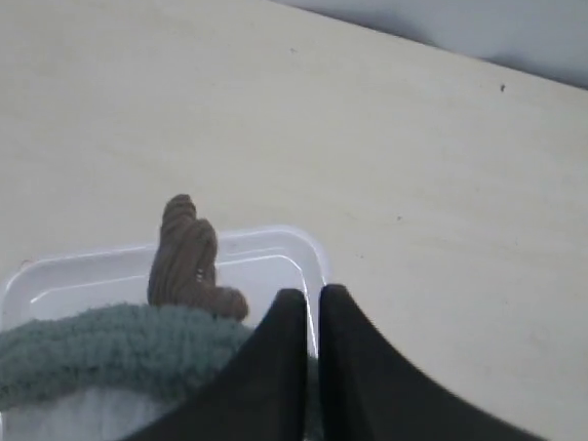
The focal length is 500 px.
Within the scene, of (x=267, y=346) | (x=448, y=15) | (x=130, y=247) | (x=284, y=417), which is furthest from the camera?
(x=448, y=15)

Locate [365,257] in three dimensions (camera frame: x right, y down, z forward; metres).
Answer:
(0.051, 0.027, 0.359)

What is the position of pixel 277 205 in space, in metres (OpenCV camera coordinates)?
(-0.012, -0.010, 0.355)

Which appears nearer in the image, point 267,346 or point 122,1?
point 267,346

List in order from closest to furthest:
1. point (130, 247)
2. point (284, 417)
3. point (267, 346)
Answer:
point (284, 417) < point (267, 346) < point (130, 247)

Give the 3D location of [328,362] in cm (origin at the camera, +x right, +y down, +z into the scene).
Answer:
(0.7, 2.7, 9.7)

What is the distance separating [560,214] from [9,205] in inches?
15.96

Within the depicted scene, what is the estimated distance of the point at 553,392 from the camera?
0.360 m

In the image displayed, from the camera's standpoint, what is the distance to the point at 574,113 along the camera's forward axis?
46.5cm

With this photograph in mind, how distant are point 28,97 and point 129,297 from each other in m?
0.151

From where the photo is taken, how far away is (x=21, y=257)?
11.81 inches

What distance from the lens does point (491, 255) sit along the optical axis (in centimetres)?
38.7

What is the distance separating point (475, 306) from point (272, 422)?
33.5cm

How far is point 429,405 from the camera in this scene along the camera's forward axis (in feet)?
0.220

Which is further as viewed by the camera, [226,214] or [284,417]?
[226,214]

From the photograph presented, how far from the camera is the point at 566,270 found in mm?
400

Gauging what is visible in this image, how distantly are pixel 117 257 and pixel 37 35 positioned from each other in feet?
0.565

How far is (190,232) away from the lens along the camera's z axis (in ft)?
0.602

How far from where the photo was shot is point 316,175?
1.220ft

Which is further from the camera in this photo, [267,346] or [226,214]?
[226,214]

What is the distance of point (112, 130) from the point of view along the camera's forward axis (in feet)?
1.122

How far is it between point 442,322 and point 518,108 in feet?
0.708

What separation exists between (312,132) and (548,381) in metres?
0.245
